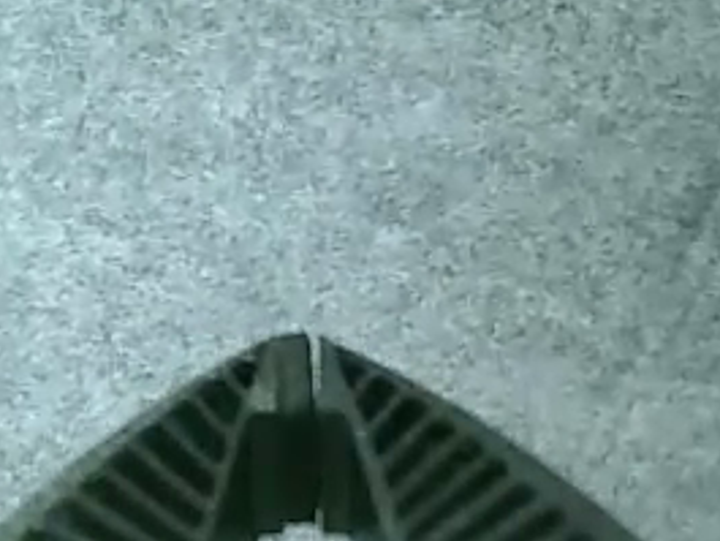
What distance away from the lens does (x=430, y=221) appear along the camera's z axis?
11.32 inches

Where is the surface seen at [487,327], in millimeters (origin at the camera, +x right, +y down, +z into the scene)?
(30, 13, 286)

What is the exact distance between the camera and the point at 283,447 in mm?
126

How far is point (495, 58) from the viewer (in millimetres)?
285

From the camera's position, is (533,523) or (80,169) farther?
(80,169)

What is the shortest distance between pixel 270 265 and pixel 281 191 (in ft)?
0.06

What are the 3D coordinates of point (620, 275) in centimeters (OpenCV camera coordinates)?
(6.0, 0.1, 28.1)

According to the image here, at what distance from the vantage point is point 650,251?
0.28 m

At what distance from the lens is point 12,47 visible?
0.30 metres

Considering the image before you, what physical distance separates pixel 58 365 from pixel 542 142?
0.419 ft

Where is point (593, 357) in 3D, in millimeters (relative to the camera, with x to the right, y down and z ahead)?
(53, 20, 282)

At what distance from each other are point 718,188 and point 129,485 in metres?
0.20

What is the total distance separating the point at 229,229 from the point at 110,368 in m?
0.04

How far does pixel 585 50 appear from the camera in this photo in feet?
0.93

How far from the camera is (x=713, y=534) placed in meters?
0.28

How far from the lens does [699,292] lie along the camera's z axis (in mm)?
279

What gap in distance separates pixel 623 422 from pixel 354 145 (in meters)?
0.09

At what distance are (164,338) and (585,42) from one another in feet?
0.40

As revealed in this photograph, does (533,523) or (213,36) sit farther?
(213,36)

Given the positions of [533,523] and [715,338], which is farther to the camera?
[715,338]

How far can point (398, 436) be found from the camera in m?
0.12
